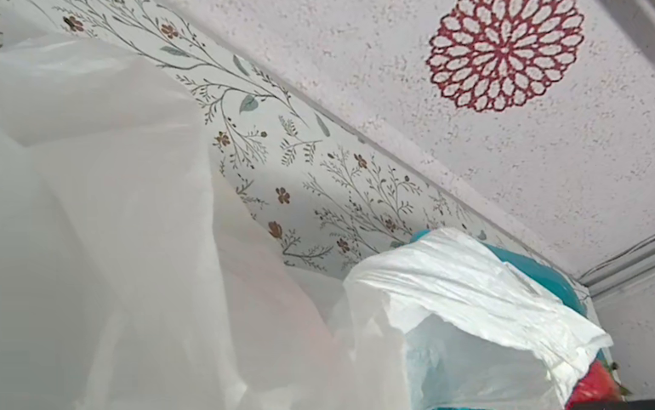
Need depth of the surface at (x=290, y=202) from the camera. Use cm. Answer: 52.2 centimeters, roughly.
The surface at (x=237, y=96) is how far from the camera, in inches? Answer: That's 21.4 inches.
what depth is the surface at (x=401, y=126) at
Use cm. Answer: 71.4 centimeters from the camera.
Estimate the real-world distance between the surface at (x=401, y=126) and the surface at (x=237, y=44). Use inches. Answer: Looks like 8.9 inches.
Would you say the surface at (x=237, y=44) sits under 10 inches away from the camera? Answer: Nope.
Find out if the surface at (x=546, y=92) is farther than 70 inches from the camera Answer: Nope.
